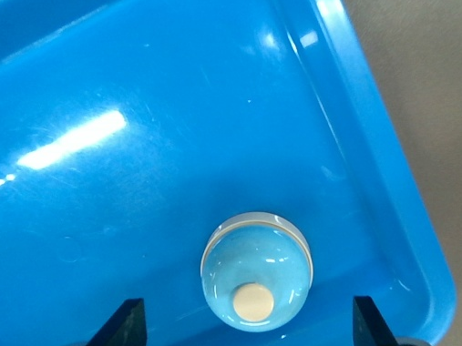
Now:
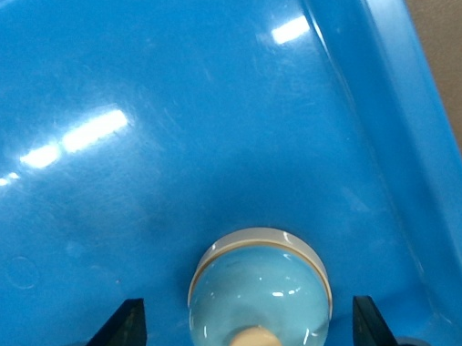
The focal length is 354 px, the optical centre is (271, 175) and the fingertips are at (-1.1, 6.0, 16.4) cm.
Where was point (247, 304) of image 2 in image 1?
[247, 267]
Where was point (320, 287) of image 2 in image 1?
[303, 256]
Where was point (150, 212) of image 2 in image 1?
[171, 200]
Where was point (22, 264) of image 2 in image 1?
[69, 242]
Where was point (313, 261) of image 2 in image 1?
[297, 237]
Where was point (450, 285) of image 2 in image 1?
[403, 258]
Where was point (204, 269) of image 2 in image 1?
[213, 244]
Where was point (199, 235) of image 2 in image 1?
[209, 218]
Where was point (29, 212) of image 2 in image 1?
[74, 201]
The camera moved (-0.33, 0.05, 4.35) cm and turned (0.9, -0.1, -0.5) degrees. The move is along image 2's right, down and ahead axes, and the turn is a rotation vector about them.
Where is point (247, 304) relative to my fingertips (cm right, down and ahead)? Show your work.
Match in image 1: (247, 267)
Lens distortion: small
Corrected for the turn = (247, 267) rotated by (-0.9, 0.1, 0.5) degrees = (247, 273)
Parallax in y = 273 - 304 = -31 px
Pixels from centre = 273 - 175 = 98 px
Depth = (focal length · move down - pixels from centre · move ahead) / parallax = (354 · 0.05 - 98 · 4.35) / (-31) = (17.7 - 426.3) / (-31) = -408.6 / (-31) = 13.2 cm
Right of the camera = (x - centre x) · depth / focal length = (247 - 271) · 13.2 / 354 = -0.9 cm
Down from the camera = (y - centre y) · depth / focal length = (304 - 175) · 13.2 / 354 = 4.8 cm
Offset = (right, down, depth) - fingertips = (-0.9, 4.8, 13.2) - (-1.1, 6.0, 16.4) = (0.2, -1.2, -3.2) cm
Between the fingers? maybe
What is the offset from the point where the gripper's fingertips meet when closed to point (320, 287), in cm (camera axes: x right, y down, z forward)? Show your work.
Match in image 1: (303, 256)
Lens distortion: small
Corrected for the turn = (303, 256) rotated by (-0.9, 0.1, 0.5) degrees = (303, 262)
Parallax in y = 262 - 287 = -25 px
Pixels from centre = 262 - 175 = 87 px
Depth = (focal length · move down - pixels from centre · move ahead) / parallax = (354 · 0.05 - 87 · 4.35) / (-25) = (17.7 - 378.45) / (-25) = -360.75 / (-25) = 14.4 cm
Right of the camera = (x - centre x) · depth / focal length = (320 - 271) · 14.4 / 354 = 2.0 cm
Down from the camera = (y - centre y) · depth / focal length = (287 - 175) · 14.4 / 354 = 4.6 cm
Offset = (right, down, depth) - fingertips = (2.0, 4.6, 14.4) - (-1.1, 6.0, 16.4) = (3.1, -1.4, -2.0) cm
Between the fingers? maybe
